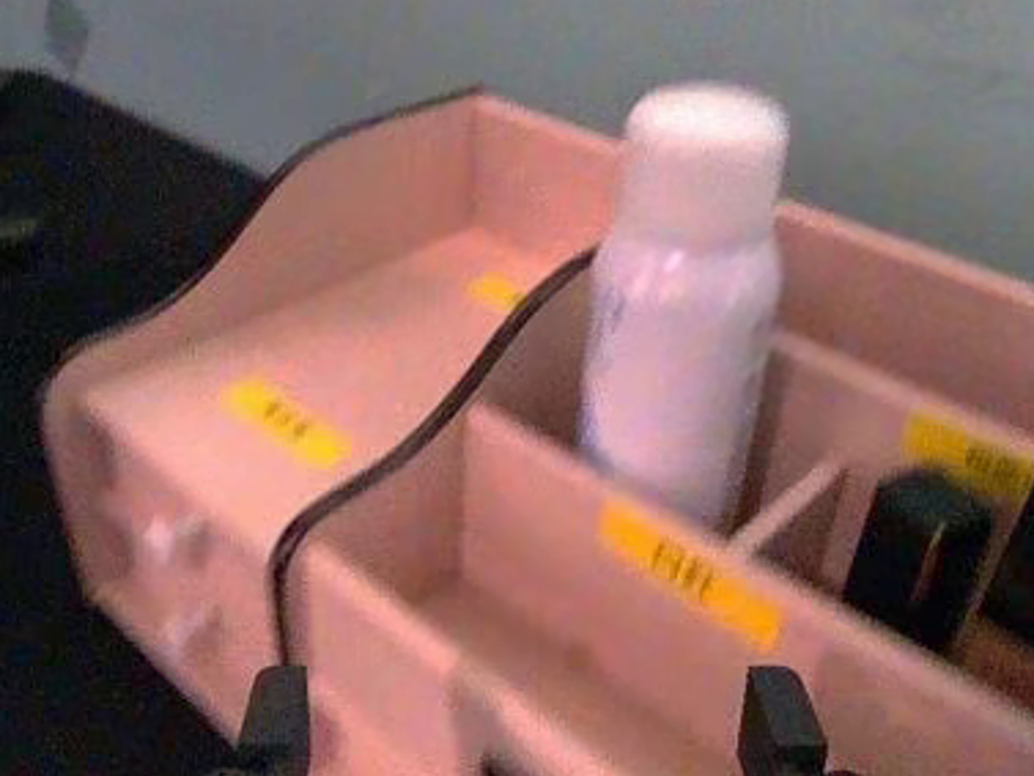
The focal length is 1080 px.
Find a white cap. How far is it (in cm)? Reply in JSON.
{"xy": [706, 160], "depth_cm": 22.7}
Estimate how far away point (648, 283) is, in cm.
24.5
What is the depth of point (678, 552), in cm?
25.0
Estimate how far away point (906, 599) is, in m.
0.237
